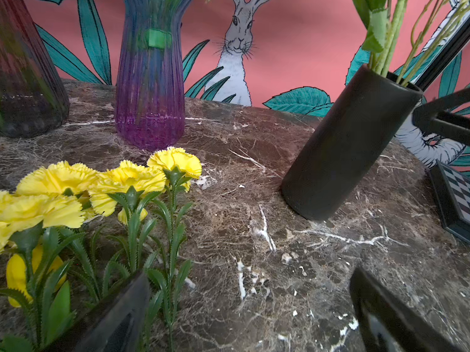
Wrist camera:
**Which way, right or left, should the view swing so the shot moves off the yellow carnation at pixel x=50, y=179 and onto the purple vase at pixel x=151, y=99?**
right

**Suppose the purple vase at pixel x=151, y=99 is to be moved into the yellow carnation at pixel x=50, y=179's column of the photo. Is the needed shift toward the left?**
yes

**Assuming the yellow flower at pixel x=16, y=265 and the purple vase at pixel x=151, y=99 were identical in real size, which would cover fewer pixels, the purple vase at pixel x=151, y=99 or the yellow flower at pixel x=16, y=265?**
the purple vase

**Under the rule 'ignore the yellow flower at pixel x=16, y=265 unless it is the nearer of it and the purple vase at pixel x=151, y=99 to the lens', is the yellow flower at pixel x=16, y=265 ignored?**
no

